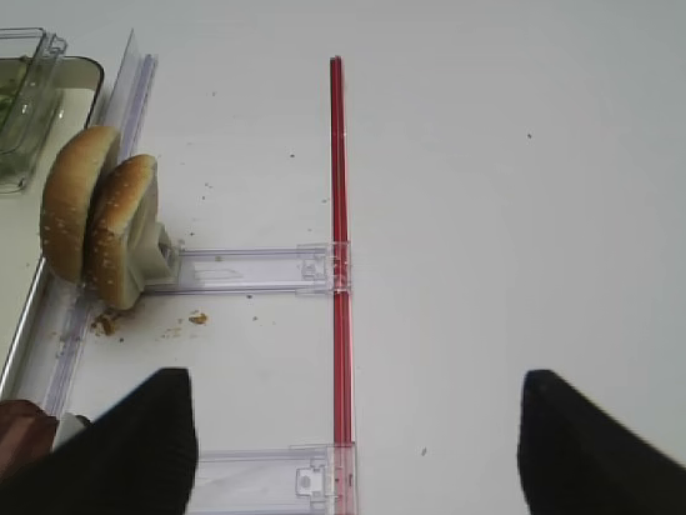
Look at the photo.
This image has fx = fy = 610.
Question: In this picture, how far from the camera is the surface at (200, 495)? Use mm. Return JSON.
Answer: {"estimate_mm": 328}

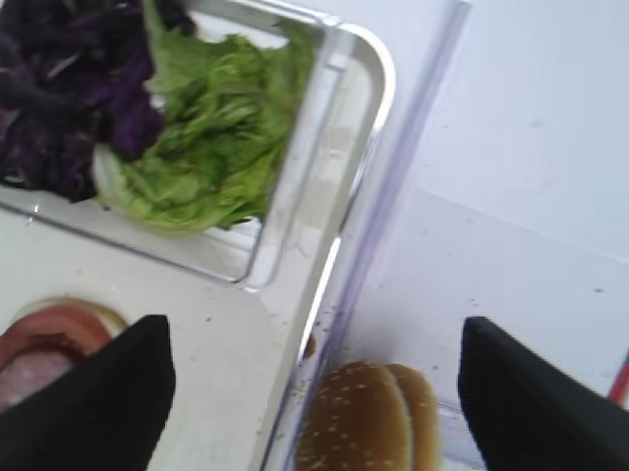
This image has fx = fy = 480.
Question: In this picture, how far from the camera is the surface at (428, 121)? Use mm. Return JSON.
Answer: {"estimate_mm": 268}

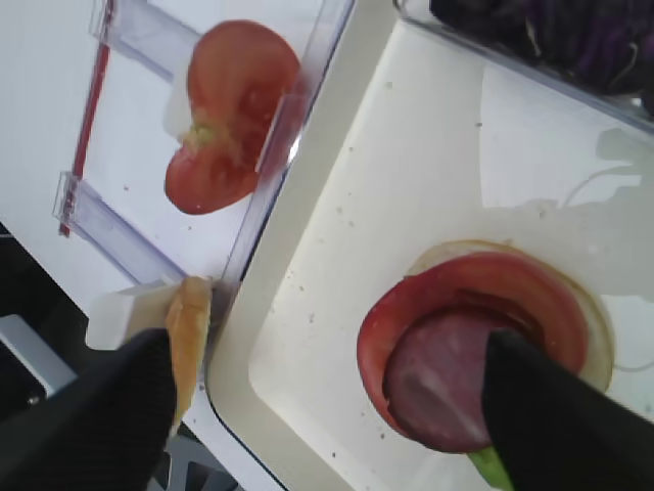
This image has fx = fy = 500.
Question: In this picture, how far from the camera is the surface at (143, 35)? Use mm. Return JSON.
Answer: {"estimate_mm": 305}

